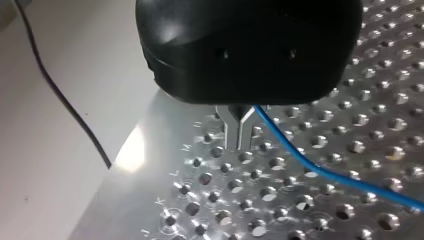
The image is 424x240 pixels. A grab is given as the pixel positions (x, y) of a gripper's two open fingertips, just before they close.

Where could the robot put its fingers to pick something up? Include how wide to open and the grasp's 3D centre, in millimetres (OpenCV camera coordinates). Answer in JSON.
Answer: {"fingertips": [[65, 120], [85, 104]], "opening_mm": 25, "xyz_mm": [-148, -18, 322]}

